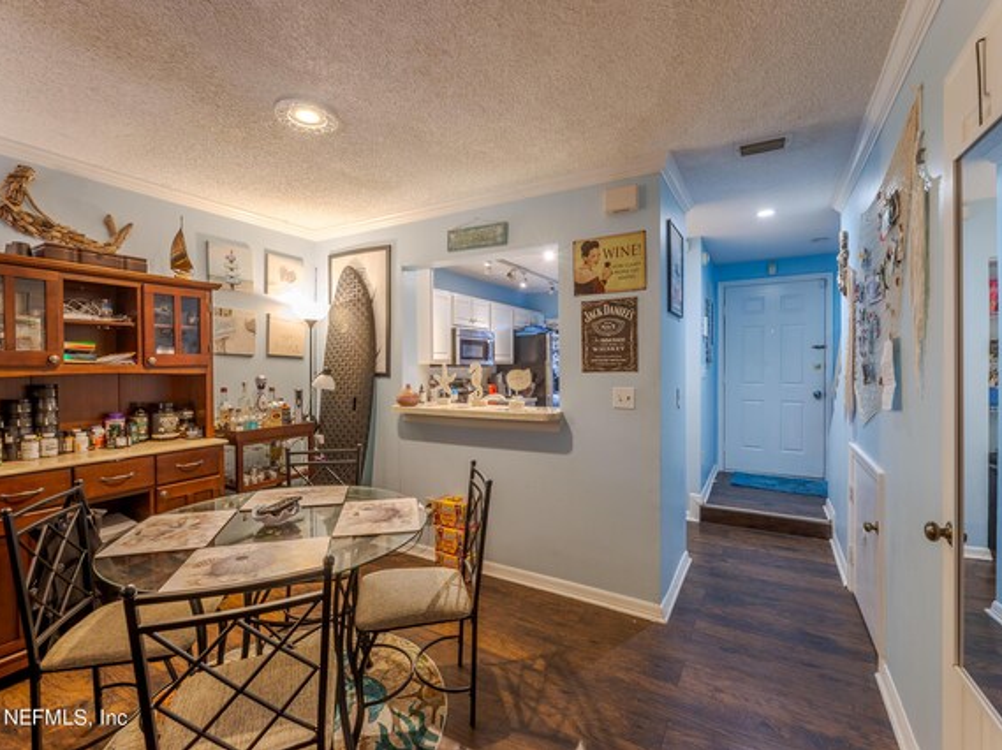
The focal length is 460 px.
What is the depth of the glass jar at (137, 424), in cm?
269.7
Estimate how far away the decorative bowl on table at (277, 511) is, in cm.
178.5
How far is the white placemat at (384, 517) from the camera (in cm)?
181.4
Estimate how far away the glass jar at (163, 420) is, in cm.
276.8
